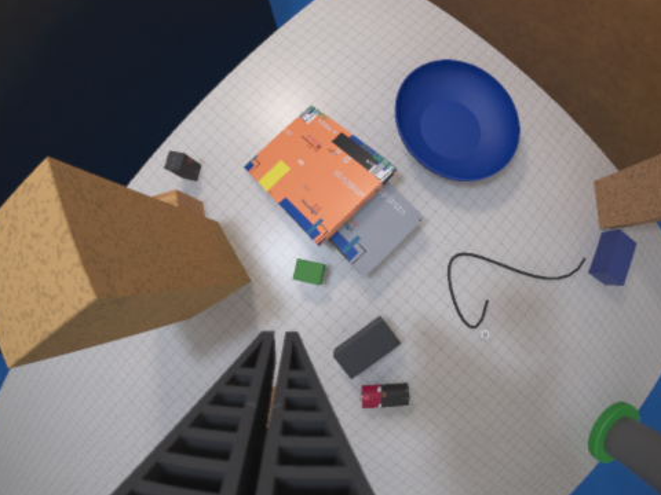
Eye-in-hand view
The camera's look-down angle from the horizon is 86 degrees.
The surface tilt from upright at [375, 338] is 89 degrees.
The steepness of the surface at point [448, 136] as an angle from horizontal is 0 degrees.
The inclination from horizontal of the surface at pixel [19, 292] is 0 degrees.
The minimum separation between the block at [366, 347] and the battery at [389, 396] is 1.8 cm.
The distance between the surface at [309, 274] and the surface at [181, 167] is 17.7 cm.
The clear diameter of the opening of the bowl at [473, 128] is 14.2 cm.
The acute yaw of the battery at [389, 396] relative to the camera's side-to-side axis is 3 degrees.
